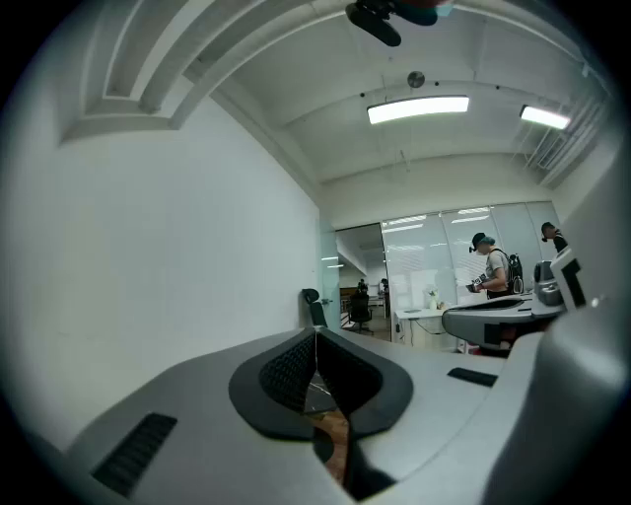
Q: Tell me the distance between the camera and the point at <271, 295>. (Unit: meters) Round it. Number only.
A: 1.2
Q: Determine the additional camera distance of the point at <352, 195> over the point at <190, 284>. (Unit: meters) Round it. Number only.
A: 2.4
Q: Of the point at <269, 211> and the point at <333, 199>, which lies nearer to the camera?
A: point at <269, 211>
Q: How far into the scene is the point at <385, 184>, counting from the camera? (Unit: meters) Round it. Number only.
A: 2.7
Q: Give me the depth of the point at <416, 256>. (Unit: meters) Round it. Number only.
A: 2.3
